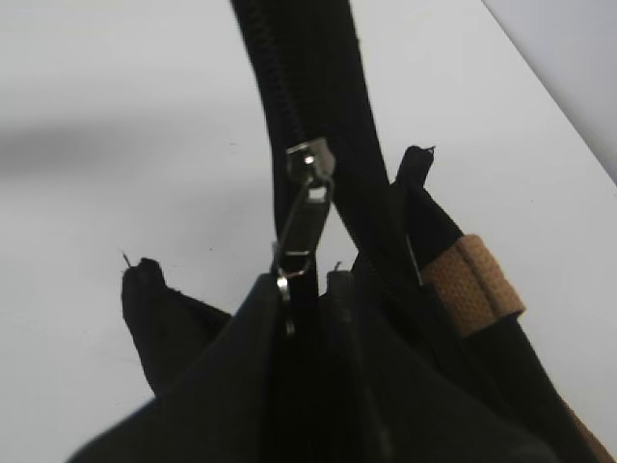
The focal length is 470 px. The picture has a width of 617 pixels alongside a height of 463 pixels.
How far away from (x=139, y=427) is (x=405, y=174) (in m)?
0.12

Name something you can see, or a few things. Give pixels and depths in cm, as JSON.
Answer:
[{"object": "silver slider", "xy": [310, 158], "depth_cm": 9.7}]

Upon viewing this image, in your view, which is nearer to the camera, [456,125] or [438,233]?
[438,233]

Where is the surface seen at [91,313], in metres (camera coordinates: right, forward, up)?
(-0.143, 0.311, -0.065)

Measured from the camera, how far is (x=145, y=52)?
1.469 feet

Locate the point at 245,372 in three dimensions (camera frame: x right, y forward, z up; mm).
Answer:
(-10, 76, -25)

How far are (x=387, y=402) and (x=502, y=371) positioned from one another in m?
0.09

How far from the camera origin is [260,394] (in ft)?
0.23

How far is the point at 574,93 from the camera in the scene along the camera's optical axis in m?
0.45

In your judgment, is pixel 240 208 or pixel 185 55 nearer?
pixel 240 208

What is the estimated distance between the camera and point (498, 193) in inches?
14.87

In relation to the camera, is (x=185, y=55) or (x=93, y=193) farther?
(x=185, y=55)

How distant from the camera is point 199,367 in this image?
0.08 metres

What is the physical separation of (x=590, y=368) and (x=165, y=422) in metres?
0.32

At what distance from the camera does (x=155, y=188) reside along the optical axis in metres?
0.37

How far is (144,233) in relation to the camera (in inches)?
13.56

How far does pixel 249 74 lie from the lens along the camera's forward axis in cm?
43.9

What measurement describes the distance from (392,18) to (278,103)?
448mm
